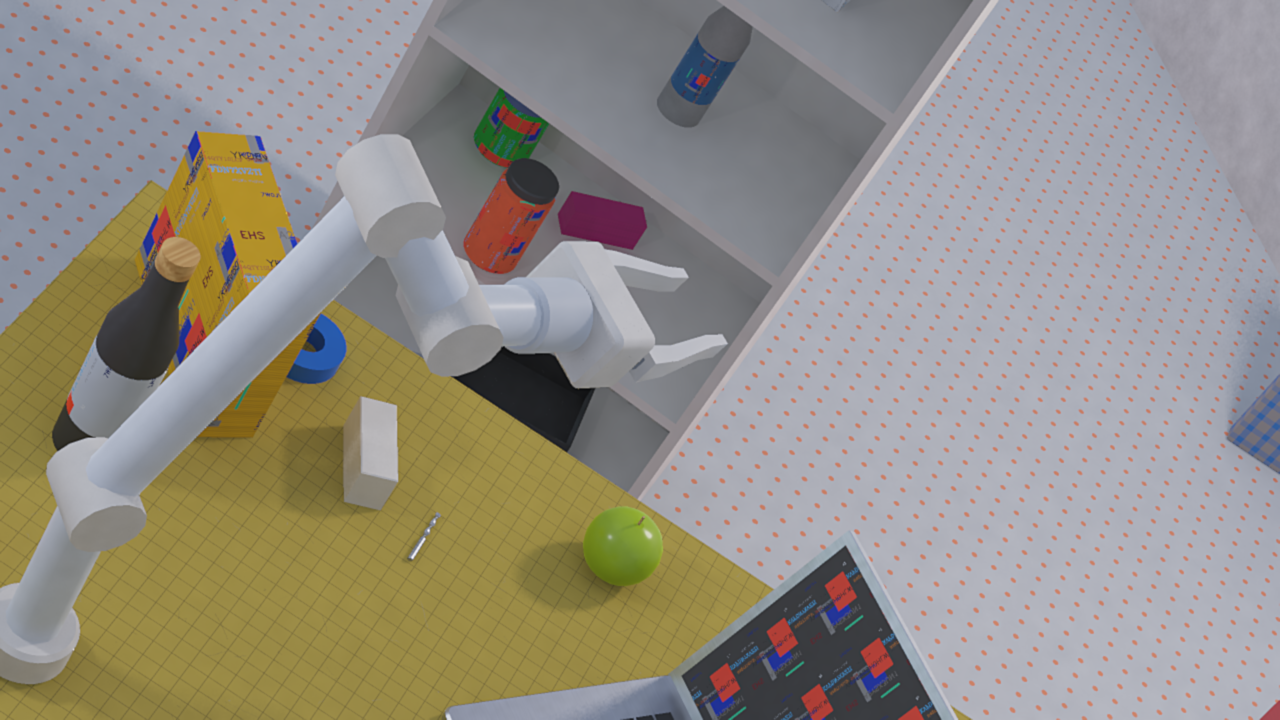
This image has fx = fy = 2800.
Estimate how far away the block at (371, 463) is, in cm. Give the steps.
Real span ≈ 9.3 cm
Opposite edges: (371, 399), (371, 507)
Span in pixels = 507 − 399 = 108 px
Distance from the camera = focal length × real span / span in pixels = 2800 × 9.3 / 108 = 241.1 cm
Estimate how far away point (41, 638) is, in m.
2.049
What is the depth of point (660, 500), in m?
3.857
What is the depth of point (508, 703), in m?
2.244
